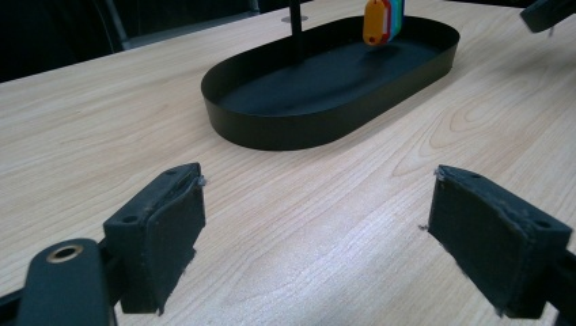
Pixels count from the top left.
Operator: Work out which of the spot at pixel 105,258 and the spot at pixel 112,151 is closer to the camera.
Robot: Closer: the spot at pixel 105,258
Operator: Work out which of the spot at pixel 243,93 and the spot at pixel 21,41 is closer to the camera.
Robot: Closer: the spot at pixel 243,93
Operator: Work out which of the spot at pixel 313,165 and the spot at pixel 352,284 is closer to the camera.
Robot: Closer: the spot at pixel 352,284
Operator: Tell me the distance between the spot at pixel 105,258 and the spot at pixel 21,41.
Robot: Roughly 168.0 centimetres in a straight line.
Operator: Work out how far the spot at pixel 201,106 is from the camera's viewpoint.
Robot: Depth: 30.0 centimetres.
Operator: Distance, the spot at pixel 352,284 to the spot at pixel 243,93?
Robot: Looks like 22.9 centimetres.
